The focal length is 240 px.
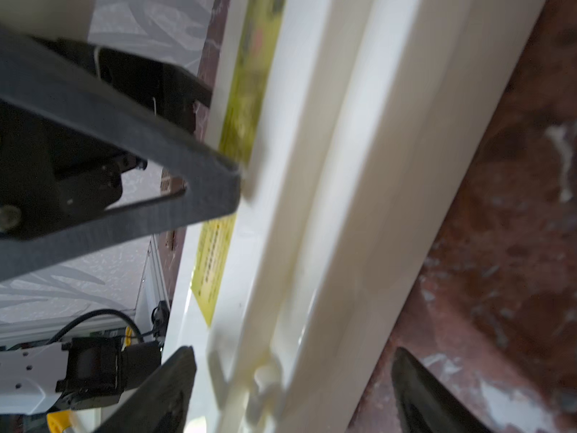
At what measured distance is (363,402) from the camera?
0.463 ft

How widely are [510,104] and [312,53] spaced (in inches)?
3.78

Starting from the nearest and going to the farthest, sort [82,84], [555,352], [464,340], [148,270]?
[82,84]
[555,352]
[464,340]
[148,270]

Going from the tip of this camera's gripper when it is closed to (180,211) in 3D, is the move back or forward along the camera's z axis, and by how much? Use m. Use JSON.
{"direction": "back", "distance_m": 0.019}

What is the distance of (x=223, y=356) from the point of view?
9.7 centimetres

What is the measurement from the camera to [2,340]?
0.595 meters

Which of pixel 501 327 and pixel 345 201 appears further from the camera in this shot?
pixel 501 327

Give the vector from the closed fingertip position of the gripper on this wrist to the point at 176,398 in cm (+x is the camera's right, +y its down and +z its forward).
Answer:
(-3.9, 0.6, -1.4)

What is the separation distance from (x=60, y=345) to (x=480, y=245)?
0.495m

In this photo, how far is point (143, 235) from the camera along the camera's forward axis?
0.257 ft

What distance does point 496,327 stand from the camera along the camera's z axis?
0.100 metres

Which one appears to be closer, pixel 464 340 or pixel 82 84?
pixel 82 84

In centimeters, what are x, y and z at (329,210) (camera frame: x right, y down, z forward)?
(1.3, -0.2, 7.7)

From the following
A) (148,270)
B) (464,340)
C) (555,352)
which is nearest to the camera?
(555,352)

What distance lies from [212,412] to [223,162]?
0.097 m

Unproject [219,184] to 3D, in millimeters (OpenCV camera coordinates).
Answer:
(-21, -9, 73)

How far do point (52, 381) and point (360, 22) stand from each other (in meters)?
0.475

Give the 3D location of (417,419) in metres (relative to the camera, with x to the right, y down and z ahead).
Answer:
(0.042, 0.062, 0.079)

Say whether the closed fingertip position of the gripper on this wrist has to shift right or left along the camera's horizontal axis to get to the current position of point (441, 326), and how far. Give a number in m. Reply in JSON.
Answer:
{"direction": "right", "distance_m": 0.072}

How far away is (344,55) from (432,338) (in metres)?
0.122

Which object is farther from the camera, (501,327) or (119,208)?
(501,327)

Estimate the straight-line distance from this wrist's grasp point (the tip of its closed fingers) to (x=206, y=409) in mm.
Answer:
47

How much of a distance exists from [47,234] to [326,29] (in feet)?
0.313

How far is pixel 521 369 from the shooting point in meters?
0.093

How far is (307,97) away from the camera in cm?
6.7

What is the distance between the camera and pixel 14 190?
2.74 inches

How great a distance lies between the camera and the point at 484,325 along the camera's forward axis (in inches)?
4.04
